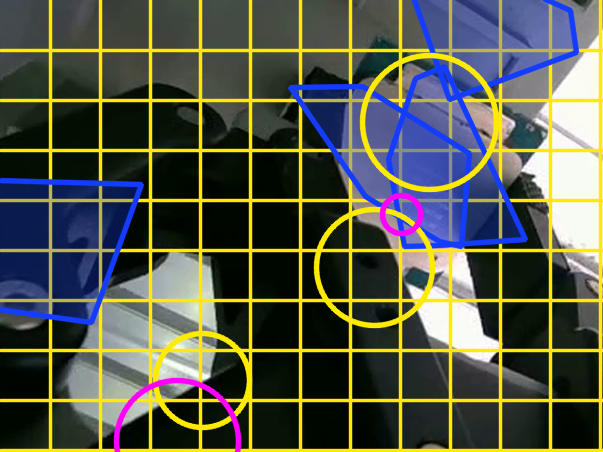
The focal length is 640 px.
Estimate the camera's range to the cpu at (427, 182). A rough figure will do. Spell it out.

Six inches

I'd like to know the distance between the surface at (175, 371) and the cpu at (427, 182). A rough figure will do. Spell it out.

Seven inches

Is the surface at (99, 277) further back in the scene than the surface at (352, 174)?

No

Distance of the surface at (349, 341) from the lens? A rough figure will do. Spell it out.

Three inches

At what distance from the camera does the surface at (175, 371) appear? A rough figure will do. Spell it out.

Twelve inches

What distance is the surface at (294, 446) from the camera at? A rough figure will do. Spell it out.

Three inches

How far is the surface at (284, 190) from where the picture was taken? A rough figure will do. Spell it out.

Four inches

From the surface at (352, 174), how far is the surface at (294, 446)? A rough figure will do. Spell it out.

Three inches

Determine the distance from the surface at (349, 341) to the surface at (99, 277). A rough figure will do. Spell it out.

Two inches

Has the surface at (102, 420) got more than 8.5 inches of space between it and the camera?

Yes

